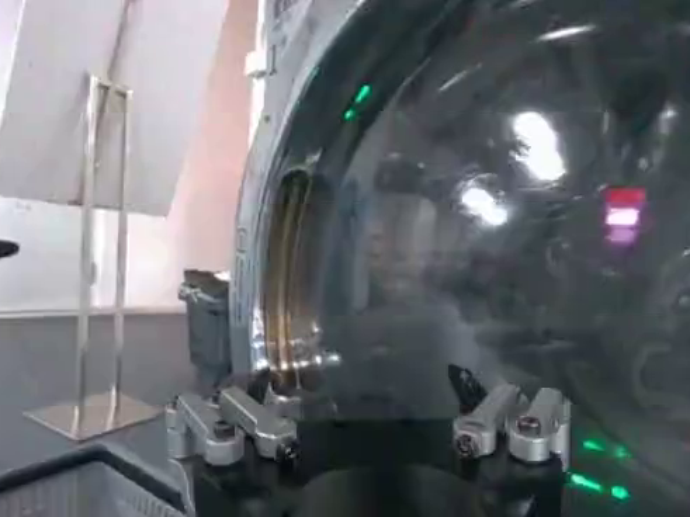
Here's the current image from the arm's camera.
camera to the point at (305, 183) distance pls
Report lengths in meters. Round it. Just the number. 0.41
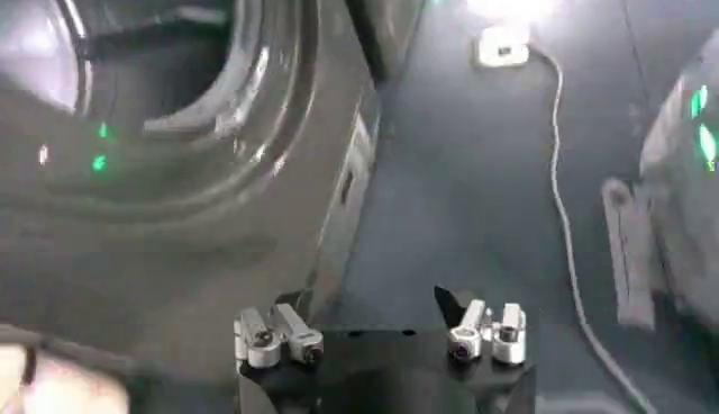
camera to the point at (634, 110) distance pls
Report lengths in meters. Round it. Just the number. 0.73
